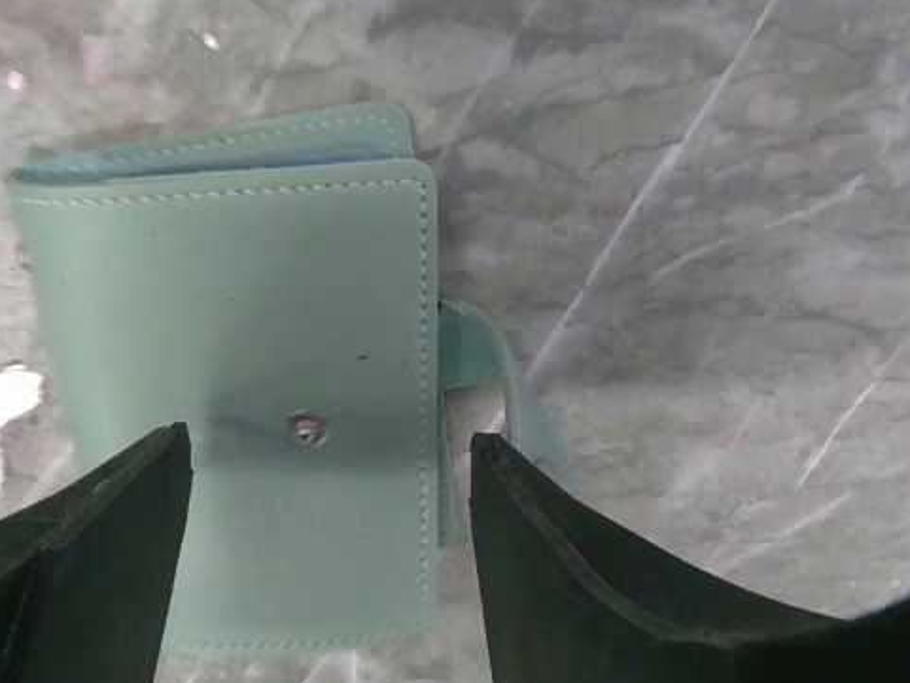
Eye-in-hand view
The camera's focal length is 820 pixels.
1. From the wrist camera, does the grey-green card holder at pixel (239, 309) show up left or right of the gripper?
Left.
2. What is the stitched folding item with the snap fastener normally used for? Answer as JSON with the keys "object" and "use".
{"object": "wallet or card holder", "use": "keeping cards or other small flat items together"}
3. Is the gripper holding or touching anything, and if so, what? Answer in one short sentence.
The gripper doesn't clearly hold anything; its open jaws are over or beside a pale green wallet-like case.
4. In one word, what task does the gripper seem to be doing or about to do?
Grasping
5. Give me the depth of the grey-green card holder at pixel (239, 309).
16 centimeters.
